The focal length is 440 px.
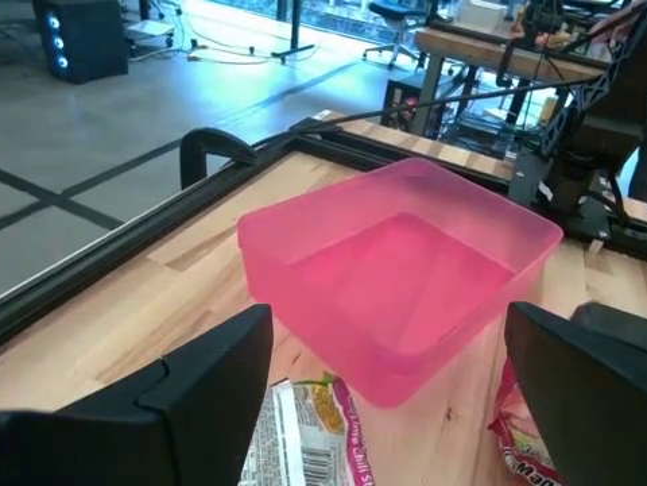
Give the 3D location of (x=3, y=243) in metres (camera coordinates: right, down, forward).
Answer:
(-1.182, 0.003, 1.701)

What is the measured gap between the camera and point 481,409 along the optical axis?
30.8 cm

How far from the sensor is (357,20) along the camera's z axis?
4482 millimetres

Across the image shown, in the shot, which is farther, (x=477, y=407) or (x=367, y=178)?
(x=367, y=178)

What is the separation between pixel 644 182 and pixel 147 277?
38.2cm

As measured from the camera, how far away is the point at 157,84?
129.45 inches

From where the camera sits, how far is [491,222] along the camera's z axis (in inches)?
17.77

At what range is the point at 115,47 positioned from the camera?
3.252 metres

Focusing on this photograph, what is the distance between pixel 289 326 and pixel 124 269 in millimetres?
157

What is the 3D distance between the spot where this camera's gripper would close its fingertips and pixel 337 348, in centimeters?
20.7

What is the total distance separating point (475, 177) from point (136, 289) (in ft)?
1.513

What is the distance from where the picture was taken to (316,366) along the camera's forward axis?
32.8 cm

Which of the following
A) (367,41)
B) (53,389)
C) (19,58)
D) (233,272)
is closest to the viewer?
(53,389)

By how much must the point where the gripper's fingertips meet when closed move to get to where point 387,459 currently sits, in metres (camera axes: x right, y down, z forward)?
(0.022, 0.117, 0.164)

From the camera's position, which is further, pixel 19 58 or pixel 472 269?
pixel 19 58

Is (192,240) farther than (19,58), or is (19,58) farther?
(19,58)

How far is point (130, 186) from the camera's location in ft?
6.916

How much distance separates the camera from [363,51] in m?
4.459

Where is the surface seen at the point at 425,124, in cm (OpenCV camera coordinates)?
(44.5, -51.3, 187.7)

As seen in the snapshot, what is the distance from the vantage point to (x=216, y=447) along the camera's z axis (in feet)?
0.243

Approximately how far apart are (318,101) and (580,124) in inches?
118.31

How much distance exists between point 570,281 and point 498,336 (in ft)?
0.470

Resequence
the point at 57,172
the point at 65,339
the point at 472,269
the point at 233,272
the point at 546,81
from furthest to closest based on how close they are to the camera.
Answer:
the point at 57,172
the point at 546,81
the point at 472,269
the point at 233,272
the point at 65,339

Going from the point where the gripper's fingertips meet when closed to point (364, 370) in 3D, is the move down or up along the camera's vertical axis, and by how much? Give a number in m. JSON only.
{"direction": "down", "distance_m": 0.066}

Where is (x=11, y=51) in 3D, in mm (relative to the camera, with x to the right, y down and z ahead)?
(-2316, -1422, 3429)

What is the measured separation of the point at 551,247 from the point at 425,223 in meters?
0.161

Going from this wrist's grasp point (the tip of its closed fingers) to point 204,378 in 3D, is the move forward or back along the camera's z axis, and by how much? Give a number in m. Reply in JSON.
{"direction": "back", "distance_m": 0.039}
